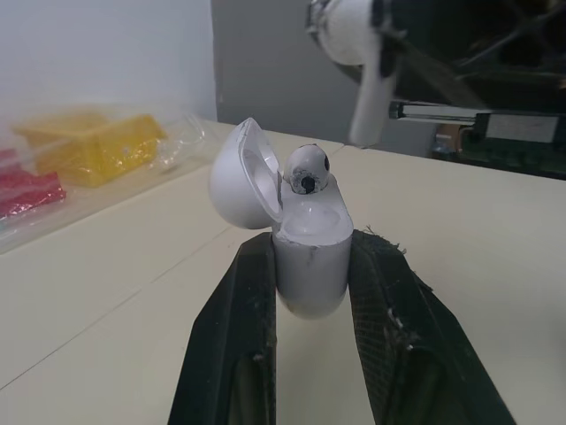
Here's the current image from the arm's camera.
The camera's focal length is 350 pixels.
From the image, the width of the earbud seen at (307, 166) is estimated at 0.012 metres.
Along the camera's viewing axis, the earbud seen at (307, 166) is 0.090 metres out.
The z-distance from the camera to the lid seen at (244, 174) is 0.079 metres.
